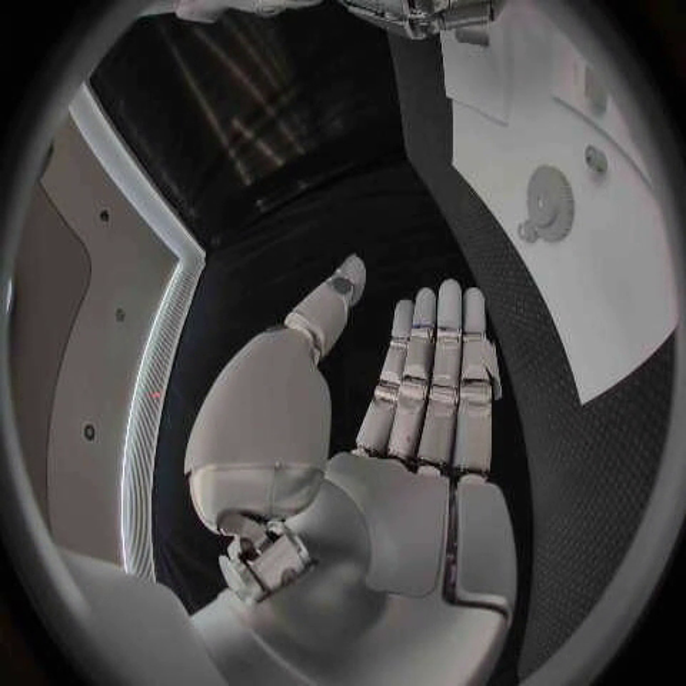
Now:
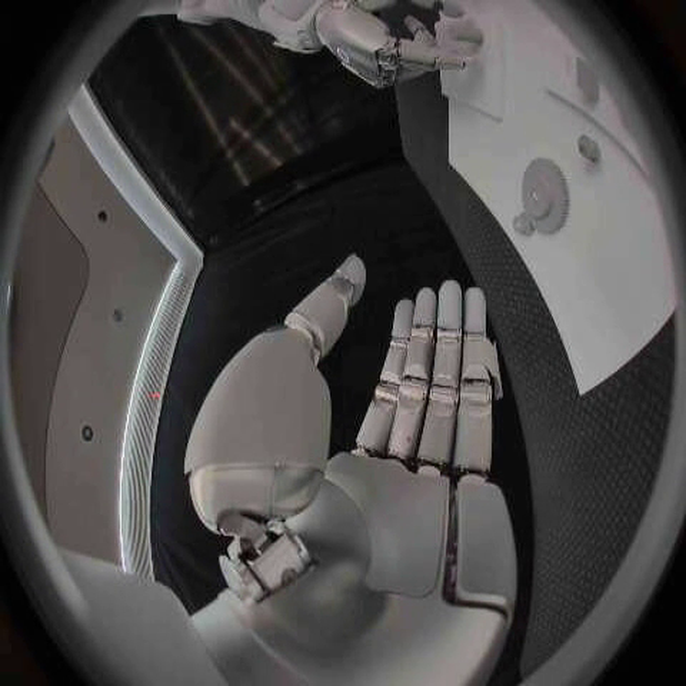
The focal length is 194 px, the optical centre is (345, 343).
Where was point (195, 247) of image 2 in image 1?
[197, 247]
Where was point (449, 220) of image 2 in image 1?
[451, 222]
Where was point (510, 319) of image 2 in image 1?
[512, 323]
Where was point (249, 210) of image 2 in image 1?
[251, 210]
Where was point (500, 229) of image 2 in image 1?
[502, 232]
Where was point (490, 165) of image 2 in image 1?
[493, 167]
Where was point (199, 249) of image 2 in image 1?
[201, 249]
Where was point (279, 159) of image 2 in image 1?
[281, 159]
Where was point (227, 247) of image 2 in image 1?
[229, 247]
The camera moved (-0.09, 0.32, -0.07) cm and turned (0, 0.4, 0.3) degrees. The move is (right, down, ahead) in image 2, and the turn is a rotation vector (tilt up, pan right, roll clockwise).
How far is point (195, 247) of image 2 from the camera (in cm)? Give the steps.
Match in image 1: (197, 247)
Lens distortion: too large to triangulate
Depth by eye ≈ 135.5 cm
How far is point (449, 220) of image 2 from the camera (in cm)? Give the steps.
Match in image 1: (451, 222)
Lens distortion: too large to triangulate
Depth by eye ≈ 40.5 cm
